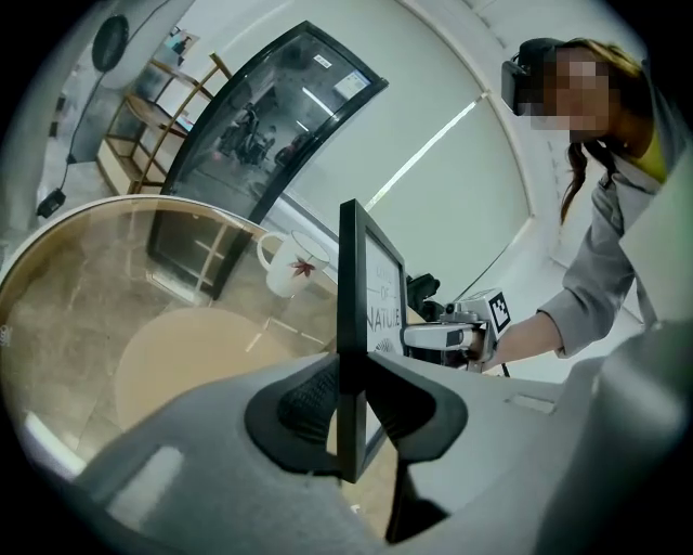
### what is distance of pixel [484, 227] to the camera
60.5 inches

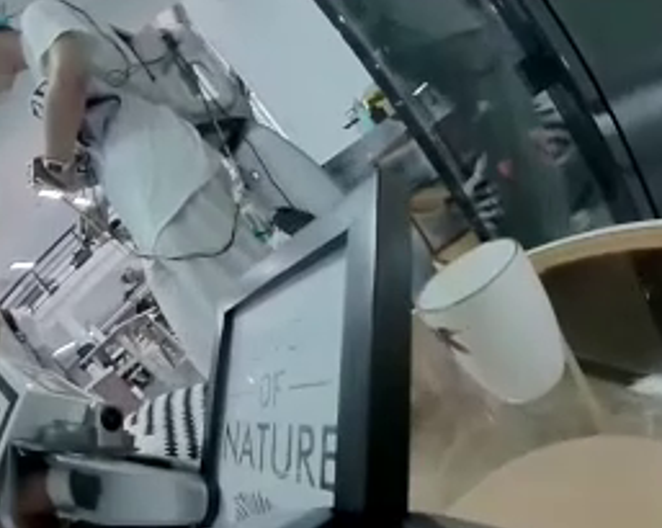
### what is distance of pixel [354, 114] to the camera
75.3 inches

